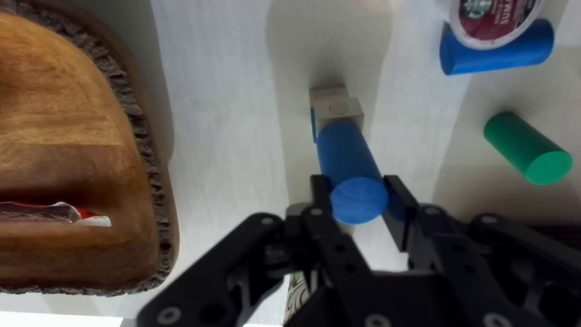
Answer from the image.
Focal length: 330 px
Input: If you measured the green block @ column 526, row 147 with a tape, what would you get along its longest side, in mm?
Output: I'd guess 65mm.
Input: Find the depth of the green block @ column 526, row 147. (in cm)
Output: Its depth is about 22.7cm.
